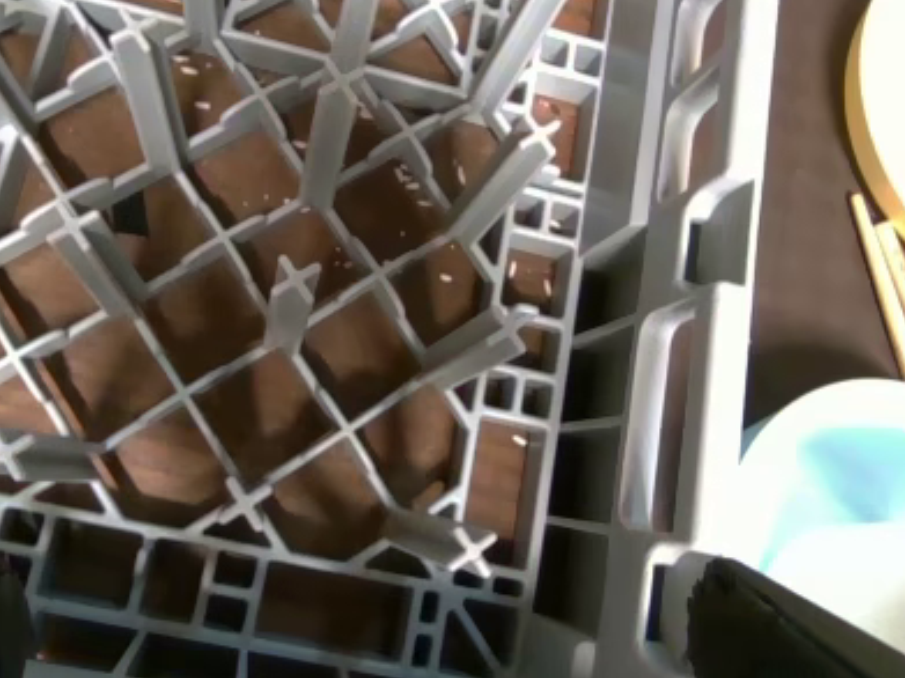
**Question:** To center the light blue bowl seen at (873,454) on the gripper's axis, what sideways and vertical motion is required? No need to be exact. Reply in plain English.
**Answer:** The gripper should go 170 millimeters right and 73 millimeters down.

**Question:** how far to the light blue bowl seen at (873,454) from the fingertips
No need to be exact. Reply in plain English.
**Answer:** Roughly 226 millimeters.

